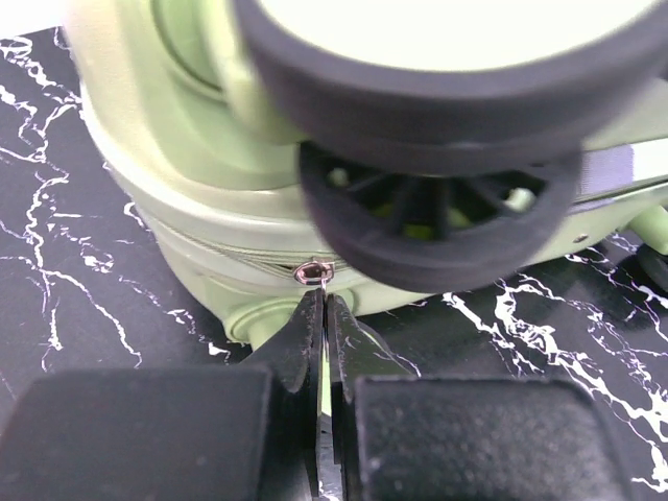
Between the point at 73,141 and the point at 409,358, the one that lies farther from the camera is the point at 73,141.
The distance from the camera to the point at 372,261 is 7.3 centimetres.
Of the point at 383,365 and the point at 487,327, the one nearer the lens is the point at 383,365.
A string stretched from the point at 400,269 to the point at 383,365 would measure 2.4 centimetres.
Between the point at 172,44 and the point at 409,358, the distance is 8.0 centimetres.
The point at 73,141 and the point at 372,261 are 34.0 centimetres apart.
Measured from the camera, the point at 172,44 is 7.8 centimetres away.
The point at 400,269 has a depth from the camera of 7.2 centimetres.
